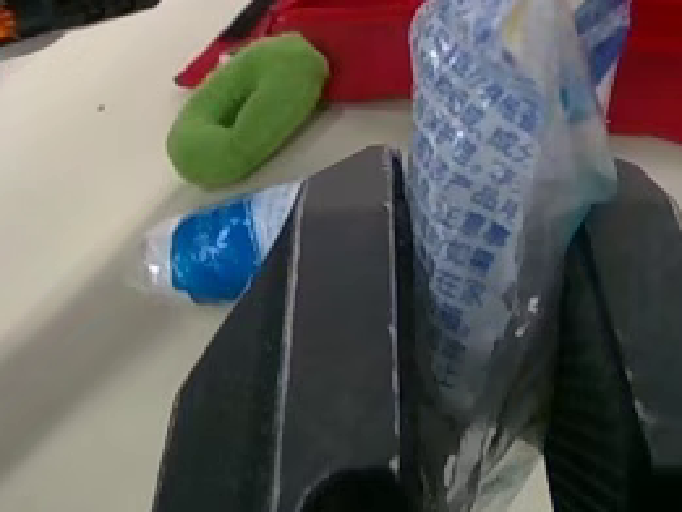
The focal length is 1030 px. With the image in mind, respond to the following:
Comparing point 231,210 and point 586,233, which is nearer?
point 586,233

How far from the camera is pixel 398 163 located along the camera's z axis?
0.082 meters

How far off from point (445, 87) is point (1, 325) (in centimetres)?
38.5

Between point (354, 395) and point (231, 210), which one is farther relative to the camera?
point (231, 210)

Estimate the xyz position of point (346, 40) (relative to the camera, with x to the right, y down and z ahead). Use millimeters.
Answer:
(2, -83, 385)

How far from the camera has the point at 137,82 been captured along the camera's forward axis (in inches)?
20.45

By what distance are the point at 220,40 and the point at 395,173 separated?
416 millimetres

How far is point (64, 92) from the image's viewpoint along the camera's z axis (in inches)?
22.45

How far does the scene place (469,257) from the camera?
6.9cm

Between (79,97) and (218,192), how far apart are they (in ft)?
0.620

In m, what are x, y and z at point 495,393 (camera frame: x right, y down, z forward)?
(0.011, 0.009, 0.071)

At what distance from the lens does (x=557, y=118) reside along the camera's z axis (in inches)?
2.61

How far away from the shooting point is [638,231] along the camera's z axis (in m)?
0.070

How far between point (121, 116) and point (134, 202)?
0.274 feet

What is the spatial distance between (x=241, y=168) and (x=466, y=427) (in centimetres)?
32.3

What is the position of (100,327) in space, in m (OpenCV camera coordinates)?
(-0.088, 0.025, 0.380)

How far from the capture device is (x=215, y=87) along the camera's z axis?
16.04 inches

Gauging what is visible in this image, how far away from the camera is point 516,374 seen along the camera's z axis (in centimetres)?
7.1

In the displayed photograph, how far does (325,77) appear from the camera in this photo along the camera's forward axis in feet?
1.273
